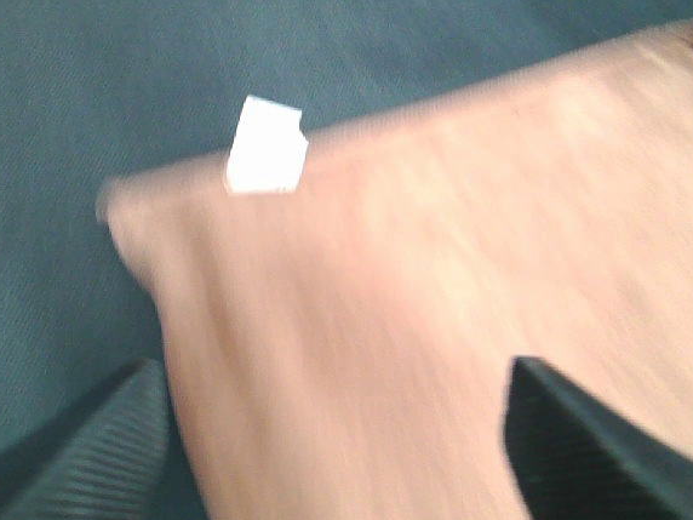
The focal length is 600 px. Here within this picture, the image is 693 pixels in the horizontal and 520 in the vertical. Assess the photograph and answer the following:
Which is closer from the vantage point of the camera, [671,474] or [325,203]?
[671,474]

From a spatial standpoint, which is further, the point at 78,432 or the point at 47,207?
the point at 47,207

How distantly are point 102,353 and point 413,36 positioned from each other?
8.44 inches

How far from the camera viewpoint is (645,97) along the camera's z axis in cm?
31.8

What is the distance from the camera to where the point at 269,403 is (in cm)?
25.4

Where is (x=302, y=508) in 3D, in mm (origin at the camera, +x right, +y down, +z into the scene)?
(-18, 101, 247)

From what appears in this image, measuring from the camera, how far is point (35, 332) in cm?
24.8

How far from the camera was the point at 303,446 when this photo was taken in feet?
0.83

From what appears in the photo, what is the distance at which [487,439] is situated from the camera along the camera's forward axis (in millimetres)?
264

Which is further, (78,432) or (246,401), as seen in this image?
(246,401)

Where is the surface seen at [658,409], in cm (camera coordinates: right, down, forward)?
(14.0, 6.7, 27.7)

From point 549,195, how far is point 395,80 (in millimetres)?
95

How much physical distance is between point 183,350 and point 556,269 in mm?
175

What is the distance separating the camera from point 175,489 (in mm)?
242

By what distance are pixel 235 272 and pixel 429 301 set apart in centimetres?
8.9

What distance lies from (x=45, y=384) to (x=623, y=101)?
1.006ft

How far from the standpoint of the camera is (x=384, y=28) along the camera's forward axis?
0.31 meters

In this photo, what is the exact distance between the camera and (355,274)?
0.27 meters

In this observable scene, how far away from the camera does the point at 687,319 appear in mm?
290

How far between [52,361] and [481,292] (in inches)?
7.40

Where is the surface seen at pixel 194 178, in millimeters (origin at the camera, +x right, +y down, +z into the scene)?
(-70, -37, 272)
